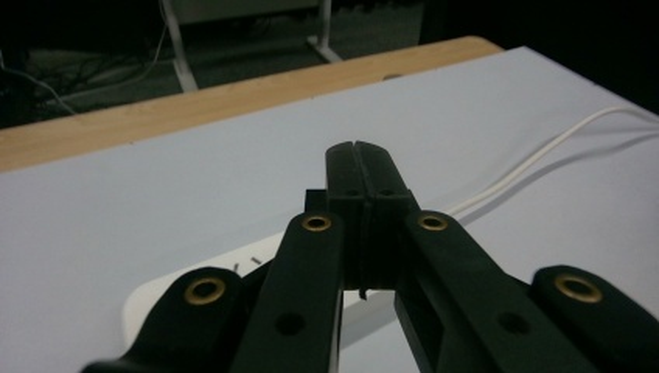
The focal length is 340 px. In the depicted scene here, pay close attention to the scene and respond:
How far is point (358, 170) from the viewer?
0.318ft

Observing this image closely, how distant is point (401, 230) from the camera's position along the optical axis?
81mm

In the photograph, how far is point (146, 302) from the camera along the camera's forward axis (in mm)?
197

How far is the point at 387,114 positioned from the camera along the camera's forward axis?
40.7cm

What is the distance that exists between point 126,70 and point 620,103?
203.4 cm

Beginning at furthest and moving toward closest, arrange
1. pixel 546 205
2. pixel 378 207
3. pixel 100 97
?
pixel 100 97, pixel 546 205, pixel 378 207

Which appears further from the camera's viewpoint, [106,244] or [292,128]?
[292,128]

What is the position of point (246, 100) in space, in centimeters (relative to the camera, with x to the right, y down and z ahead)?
(-11.1, -11.5, 44.7)

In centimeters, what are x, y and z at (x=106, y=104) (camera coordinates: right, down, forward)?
(-103.5, -38.0, 155.2)

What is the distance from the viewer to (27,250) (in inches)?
9.89

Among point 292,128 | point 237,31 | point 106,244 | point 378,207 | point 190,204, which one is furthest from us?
point 237,31

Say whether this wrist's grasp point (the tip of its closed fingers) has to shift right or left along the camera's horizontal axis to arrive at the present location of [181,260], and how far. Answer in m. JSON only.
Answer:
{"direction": "left", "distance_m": 0.122}

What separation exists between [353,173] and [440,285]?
0.042m

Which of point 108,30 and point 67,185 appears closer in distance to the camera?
point 67,185

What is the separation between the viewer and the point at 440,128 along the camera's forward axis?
395mm

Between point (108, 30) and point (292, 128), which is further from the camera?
point (108, 30)

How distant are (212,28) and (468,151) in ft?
7.236

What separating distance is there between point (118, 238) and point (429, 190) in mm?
271

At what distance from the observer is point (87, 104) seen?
1543 mm

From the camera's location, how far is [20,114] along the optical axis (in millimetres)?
1347

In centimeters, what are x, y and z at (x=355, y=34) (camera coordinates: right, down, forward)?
(17.0, -102.2, 226.4)

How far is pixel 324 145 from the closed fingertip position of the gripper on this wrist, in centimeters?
25.3

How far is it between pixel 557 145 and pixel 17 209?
531mm

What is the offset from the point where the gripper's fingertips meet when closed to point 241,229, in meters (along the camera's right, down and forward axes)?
(-0.082, 0.033, 0.167)

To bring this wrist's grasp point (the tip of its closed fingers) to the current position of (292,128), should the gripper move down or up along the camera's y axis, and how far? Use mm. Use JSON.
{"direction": "up", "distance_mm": 67}

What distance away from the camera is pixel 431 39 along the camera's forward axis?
59.67 inches

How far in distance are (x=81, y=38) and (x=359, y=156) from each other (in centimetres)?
213.8
